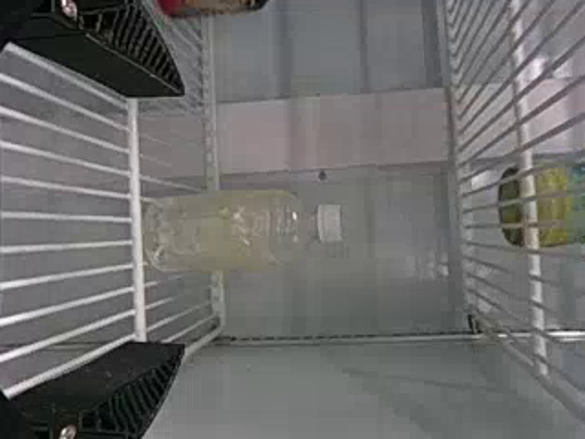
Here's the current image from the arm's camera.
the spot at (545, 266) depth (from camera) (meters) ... 0.410
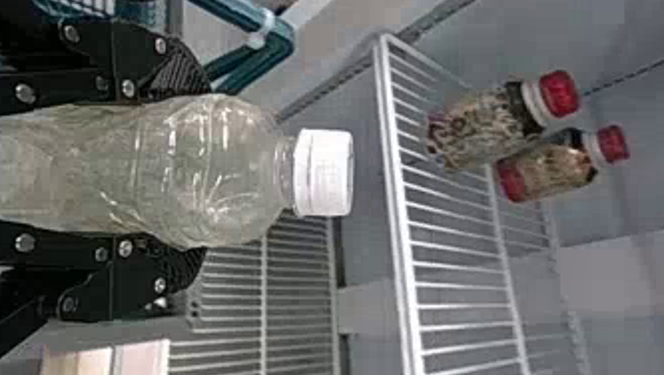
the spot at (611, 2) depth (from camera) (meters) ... 0.399
